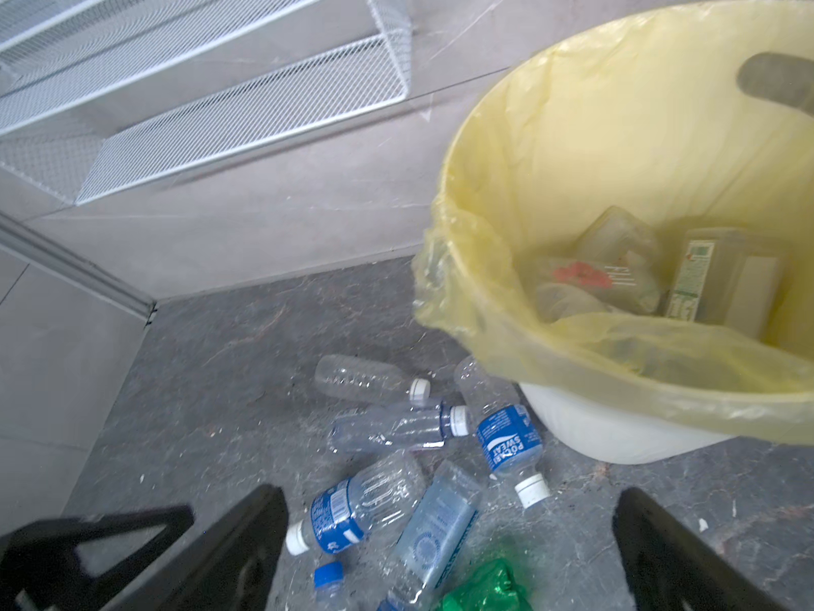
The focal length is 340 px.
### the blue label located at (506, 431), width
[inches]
around 2.3 inches

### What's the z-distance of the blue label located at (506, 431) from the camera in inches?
around 14.2 inches

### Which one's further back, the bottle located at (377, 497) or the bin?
the bottle

